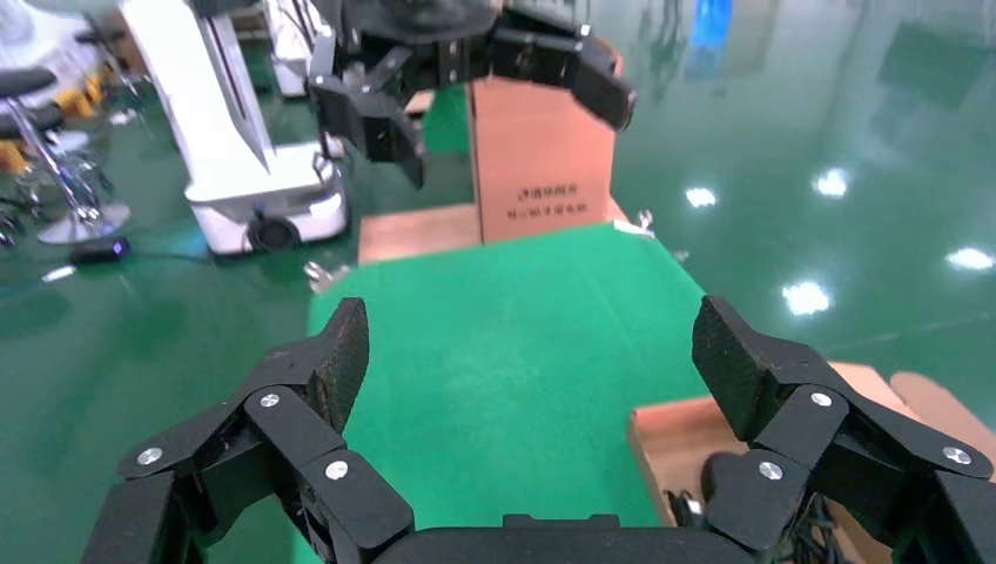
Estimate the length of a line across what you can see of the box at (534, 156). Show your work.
True span ≈ 38.3 cm
Endpoints: (474, 161), (613, 150)
Span in the image = sqrt((613 - 474)^2 + (161 - 150)^2) = 139 px
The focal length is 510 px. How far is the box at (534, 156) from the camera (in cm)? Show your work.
Depth = focal length * true span / span in the image = 510 * 38.3 / 139 = 140.5 cm
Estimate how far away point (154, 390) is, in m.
1.522
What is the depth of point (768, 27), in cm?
377.8
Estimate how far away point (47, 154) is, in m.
2.175
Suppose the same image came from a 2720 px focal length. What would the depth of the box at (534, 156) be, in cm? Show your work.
Depth = focal length * true span / span in the image = 2720 * 38.3 / 139 = 749.5 cm
